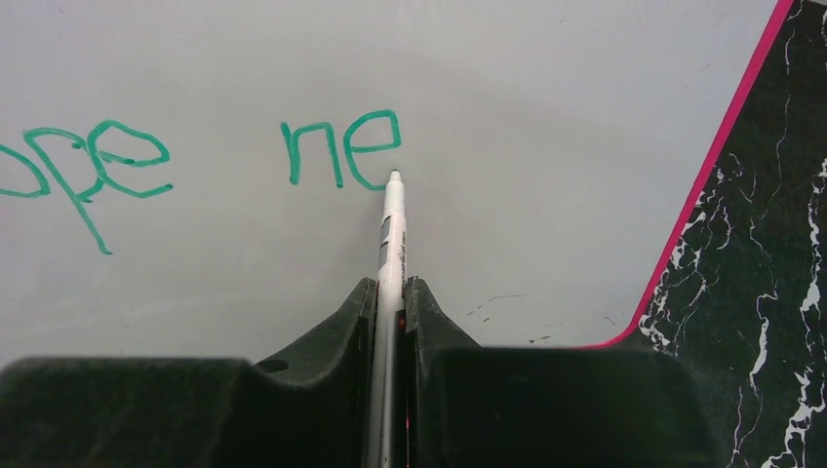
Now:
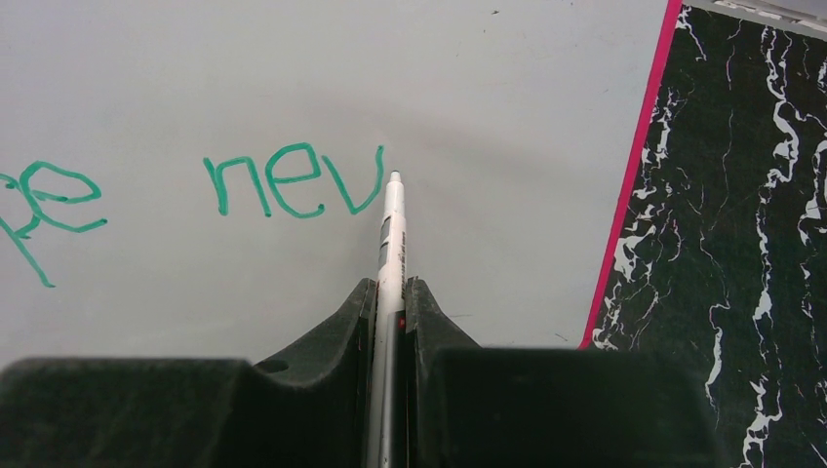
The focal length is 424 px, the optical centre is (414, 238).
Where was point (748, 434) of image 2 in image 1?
[790, 424]
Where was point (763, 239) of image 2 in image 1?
[814, 230]
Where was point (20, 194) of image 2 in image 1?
[87, 155]
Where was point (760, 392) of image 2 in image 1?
[804, 383]
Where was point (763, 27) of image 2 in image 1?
[824, 9]
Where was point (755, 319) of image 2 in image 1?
[802, 310]
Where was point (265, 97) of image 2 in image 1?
[355, 57]
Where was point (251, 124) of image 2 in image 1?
[335, 87]
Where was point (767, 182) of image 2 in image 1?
[822, 172]
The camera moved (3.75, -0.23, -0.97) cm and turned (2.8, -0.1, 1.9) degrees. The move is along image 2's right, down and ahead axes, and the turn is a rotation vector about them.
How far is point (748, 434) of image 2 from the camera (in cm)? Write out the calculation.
In image 1: (790, 424)
Lens distortion: small
Corrected for the turn = (790, 424) rotated by (-2.8, 0.1, -1.9) degrees = (806, 437)
Shift in x = 806 - 748 = 58 px
Pixels from centre = 806 - 414 = 392 px
Depth = (focal length * move right - pixels from centre * move ahead) / shift = (424 * 3.75 - 392 * (-0.97)) / 58 = (1590 - (-380.24)) / 58 = 1970.24 / 58 = 34.0 cm
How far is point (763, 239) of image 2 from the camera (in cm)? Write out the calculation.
In image 1: (814, 230)
Lens distortion: small
Corrected for the turn = (814, 230) rotated by (-2.8, 0.1, -1.9) degrees = (815, 237)
Shift in x = 815 - 763 = 52 px
Pixels from centre = 815 - 414 = 401 px
Depth = (focal length * move right - pixels from centre * move ahead) / shift = (424 * 3.75 - 401 * (-0.97)) / 52 = (1590 - (-388.97)) / 52 = 1978.97 / 52 = 38.1 cm
